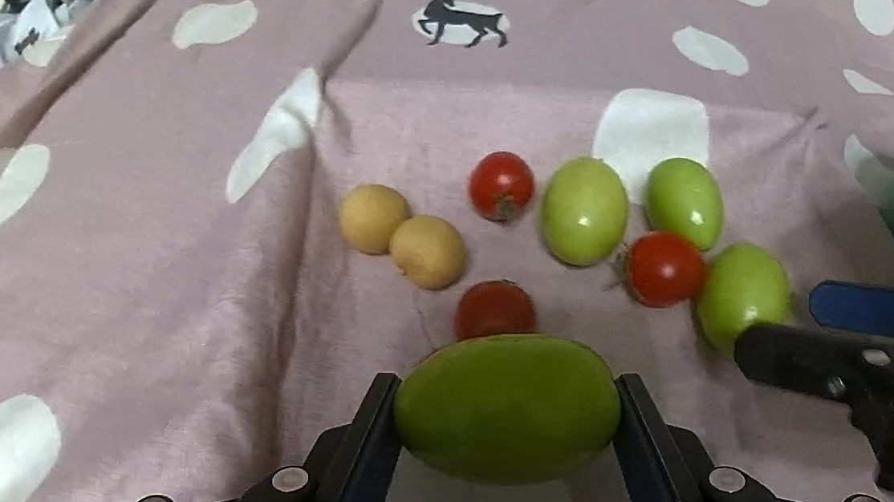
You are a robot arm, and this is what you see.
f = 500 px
the green fruit at (x=497, y=409) measured length (centimetres): 5
the green fruit at (x=497, y=409)/the pink dotted bedspread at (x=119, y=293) farther from lens: pink dotted bedspread
